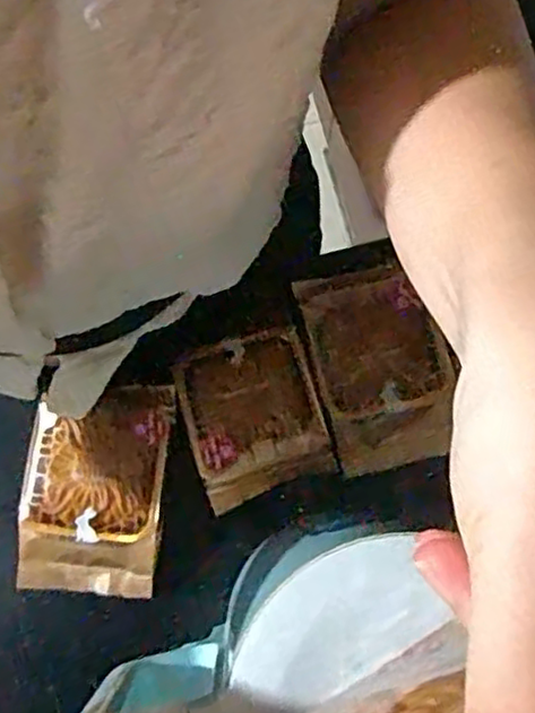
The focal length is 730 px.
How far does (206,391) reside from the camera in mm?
499

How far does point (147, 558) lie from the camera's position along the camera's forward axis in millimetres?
480

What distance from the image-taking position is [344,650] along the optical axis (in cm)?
25.0

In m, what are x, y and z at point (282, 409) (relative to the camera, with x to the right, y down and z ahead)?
(0.010, 0.035, 0.492)

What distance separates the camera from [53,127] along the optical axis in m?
0.221

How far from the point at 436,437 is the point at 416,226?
283 mm

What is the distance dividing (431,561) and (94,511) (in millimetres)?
352

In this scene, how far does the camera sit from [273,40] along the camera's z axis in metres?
0.226

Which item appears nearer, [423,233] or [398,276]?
[423,233]

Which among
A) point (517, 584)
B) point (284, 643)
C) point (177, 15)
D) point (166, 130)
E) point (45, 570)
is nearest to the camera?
point (517, 584)

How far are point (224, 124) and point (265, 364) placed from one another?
27.8 centimetres

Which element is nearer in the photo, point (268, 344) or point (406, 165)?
point (406, 165)

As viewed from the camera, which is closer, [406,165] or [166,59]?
[166,59]

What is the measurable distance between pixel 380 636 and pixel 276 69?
7.53 inches

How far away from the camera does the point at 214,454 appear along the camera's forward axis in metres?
0.485

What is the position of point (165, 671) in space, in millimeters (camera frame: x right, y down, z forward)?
(-52, 160, 377)

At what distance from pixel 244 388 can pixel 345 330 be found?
3.12 inches

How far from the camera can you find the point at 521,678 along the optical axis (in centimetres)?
13.1

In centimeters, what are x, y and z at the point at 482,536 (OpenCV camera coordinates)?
(4.2, 3.5, 14.5)

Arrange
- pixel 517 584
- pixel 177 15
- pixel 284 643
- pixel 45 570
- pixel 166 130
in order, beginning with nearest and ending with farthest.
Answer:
1. pixel 517 584
2. pixel 177 15
3. pixel 166 130
4. pixel 284 643
5. pixel 45 570

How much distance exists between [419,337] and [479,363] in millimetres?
343

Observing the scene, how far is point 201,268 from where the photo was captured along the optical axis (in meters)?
0.328

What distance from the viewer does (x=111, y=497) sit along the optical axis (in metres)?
0.479
